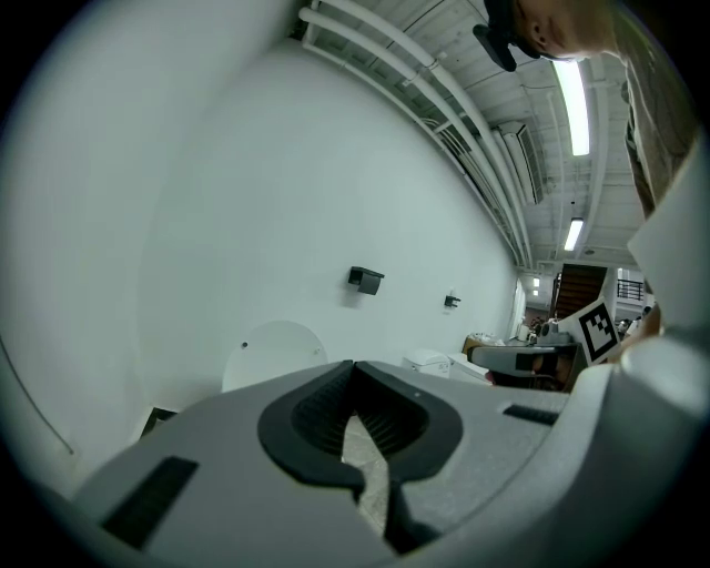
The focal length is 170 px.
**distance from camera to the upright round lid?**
0.51 m.

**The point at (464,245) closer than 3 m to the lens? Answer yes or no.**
Yes.

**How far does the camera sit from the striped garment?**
No striped garment in view, so I can't say.

